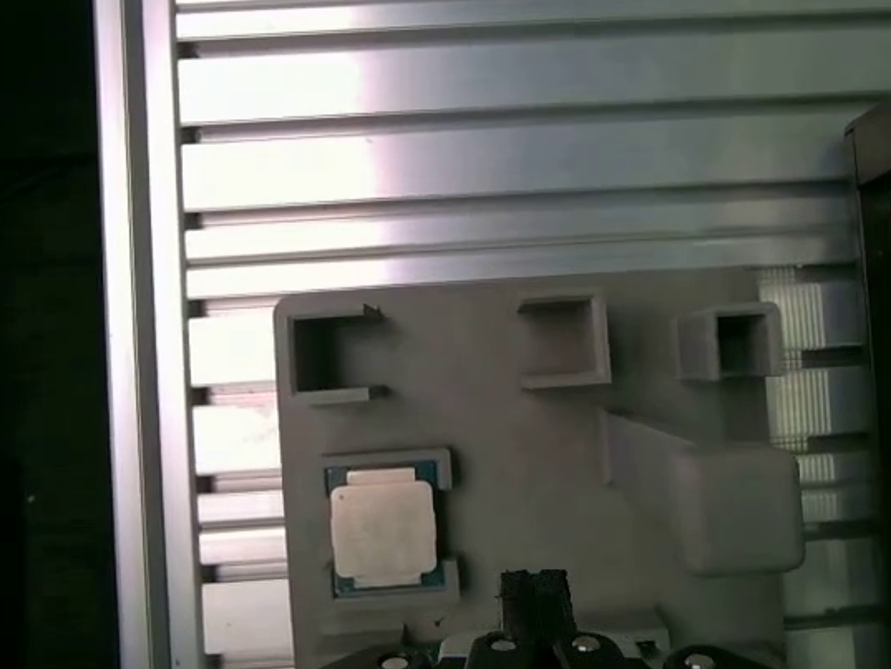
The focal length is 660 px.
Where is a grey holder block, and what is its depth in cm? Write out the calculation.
Position in the image: (729, 326)
Edges: (673, 346), (782, 337)
Size in pixels = sqrt((782 - 673)**2 + (346 - 337)**2) = 109 px
Real size ~ 4.7 cm
Distance from the camera = focal length * real size / size in pixels = 660 * 4.7 / 109 = 28.5 cm
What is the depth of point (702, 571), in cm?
15.5
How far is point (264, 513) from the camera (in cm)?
29.5
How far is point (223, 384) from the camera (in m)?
0.30
